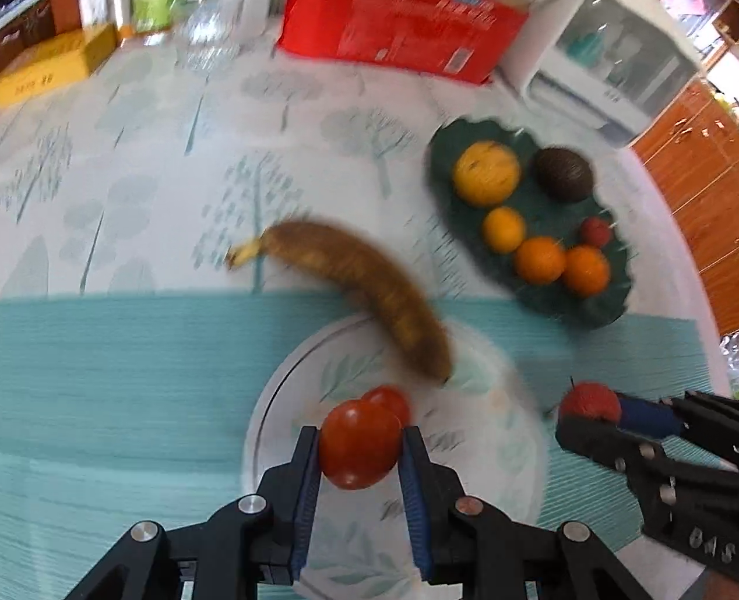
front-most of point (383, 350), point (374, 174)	point (383, 350)
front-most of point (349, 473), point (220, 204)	point (349, 473)
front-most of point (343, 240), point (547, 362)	point (343, 240)
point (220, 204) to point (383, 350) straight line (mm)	157
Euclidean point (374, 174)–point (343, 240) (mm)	109
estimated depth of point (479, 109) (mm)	402
